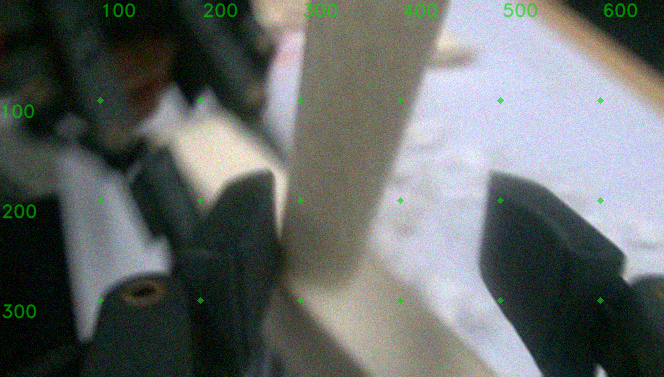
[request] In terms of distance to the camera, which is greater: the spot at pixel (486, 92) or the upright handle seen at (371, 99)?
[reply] the spot at pixel (486, 92)
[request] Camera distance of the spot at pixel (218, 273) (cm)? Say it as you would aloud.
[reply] seven centimetres
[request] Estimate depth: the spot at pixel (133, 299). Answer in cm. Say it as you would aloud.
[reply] seven centimetres
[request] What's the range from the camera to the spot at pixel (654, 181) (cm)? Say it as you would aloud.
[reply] thirty-seven centimetres
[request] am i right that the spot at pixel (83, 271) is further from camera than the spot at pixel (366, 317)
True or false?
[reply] true
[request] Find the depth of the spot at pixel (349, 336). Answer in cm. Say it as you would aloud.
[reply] eight centimetres
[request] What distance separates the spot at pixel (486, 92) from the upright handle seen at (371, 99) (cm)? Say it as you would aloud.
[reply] thirty-seven centimetres
